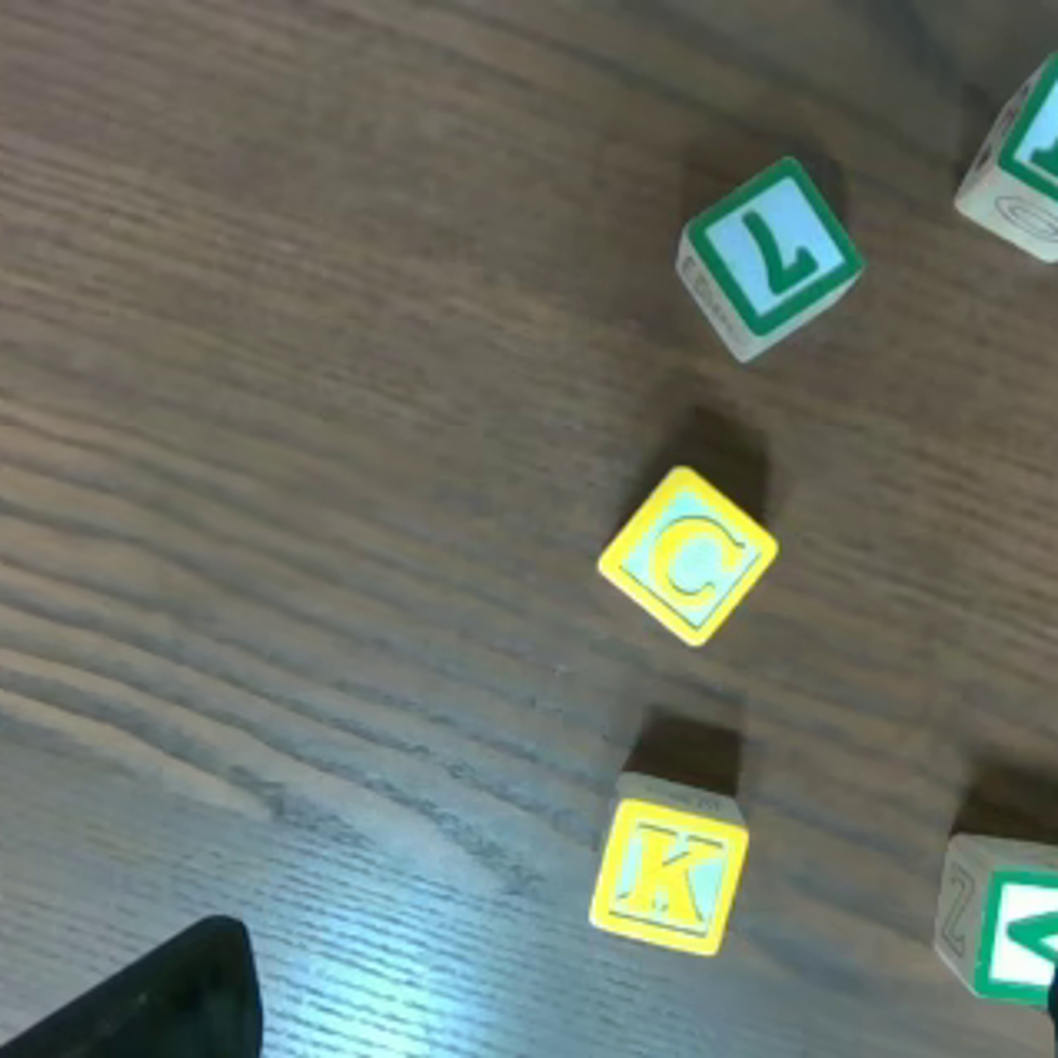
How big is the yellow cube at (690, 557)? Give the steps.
Physical span ≈ 3.0 cm
Endpoints: (635, 512), (741, 599)
Span in pixels = √((741 − 635)² + (599 − 512)²) = 137 px
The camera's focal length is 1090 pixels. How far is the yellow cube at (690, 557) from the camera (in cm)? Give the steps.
Depth = focal length × physical span / span in pixels = 1090 × 3.0 / 137 = 23.9 cm
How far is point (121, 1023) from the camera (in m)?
0.074
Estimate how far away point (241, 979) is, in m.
0.096
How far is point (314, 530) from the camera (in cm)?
26.6
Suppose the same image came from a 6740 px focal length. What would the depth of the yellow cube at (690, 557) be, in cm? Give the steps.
Depth = focal length × physical span / span in pixels = 6740 × 3.0 / 137 = 147.6 cm
